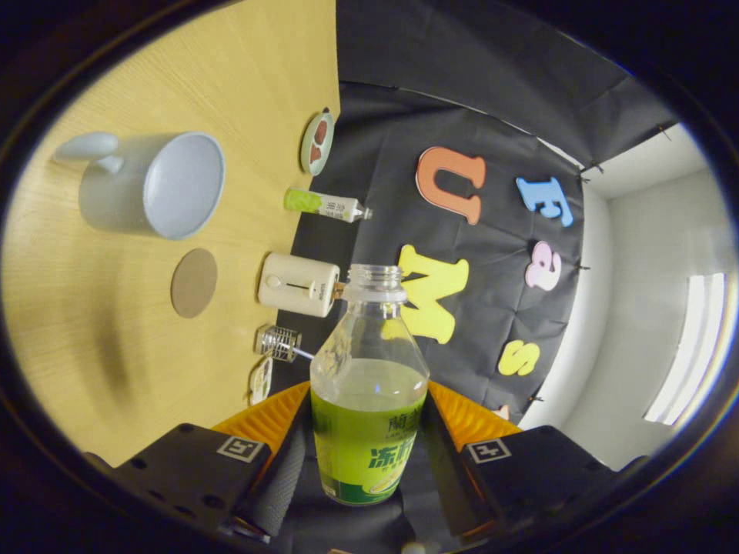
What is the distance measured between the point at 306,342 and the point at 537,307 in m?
1.012

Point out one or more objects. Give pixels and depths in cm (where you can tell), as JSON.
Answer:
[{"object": "tabletop", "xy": [102, 346]}, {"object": "small dish", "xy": [317, 142]}, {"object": "white cup", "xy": [152, 185]}, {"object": "wire basket", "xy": [279, 342]}, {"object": "cream gadget", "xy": [299, 285], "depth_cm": 52.2}, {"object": "bottle", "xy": [368, 385], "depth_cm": 9.9}]

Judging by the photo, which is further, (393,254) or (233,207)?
(393,254)

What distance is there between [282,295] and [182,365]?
0.889 feet

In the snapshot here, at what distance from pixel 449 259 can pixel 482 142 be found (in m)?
0.607

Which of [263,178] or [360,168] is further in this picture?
[360,168]

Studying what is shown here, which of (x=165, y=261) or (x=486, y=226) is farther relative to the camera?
(x=486, y=226)

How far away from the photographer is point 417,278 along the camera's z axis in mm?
851

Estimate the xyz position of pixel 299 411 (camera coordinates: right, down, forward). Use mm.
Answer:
(-35, 75, 101)

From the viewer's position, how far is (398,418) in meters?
0.096

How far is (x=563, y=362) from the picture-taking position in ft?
3.383

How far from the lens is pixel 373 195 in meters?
0.787

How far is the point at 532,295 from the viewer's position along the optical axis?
93.8 centimetres

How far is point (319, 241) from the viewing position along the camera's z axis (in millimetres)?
778

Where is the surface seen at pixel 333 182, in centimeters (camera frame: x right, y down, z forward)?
(-11.8, -35.7, 75.9)

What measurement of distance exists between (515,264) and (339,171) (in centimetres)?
80.1

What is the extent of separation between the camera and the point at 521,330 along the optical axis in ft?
3.087

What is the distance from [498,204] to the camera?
0.863 metres
